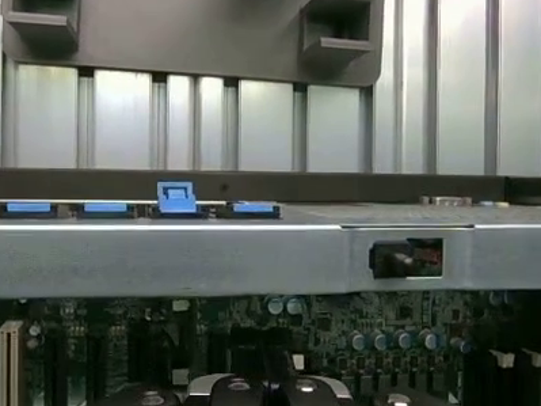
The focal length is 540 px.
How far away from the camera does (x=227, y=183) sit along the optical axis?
28.2cm

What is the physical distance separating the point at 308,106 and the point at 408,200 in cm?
7.7

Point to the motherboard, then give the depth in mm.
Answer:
(358, 333), 294 mm

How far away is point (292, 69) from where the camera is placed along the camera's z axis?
0.994 feet

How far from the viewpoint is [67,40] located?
25.8 centimetres

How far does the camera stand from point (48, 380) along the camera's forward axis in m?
0.261

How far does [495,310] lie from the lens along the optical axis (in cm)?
31.5

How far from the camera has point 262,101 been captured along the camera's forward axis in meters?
0.303

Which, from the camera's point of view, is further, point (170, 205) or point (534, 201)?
point (534, 201)

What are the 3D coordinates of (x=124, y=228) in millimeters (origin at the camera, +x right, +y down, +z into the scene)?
(-34, 6, 123)

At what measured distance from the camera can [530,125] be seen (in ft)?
1.117

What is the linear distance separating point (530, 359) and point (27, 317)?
268mm

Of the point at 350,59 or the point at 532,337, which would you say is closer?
the point at 350,59

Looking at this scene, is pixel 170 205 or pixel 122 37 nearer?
pixel 170 205

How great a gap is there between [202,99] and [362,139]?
3.78 inches

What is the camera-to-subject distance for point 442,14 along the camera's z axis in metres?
0.326

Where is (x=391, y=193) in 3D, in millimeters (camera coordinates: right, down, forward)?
(66, -5, 301)

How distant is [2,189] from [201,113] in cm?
11.2

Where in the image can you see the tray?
[183, 3]
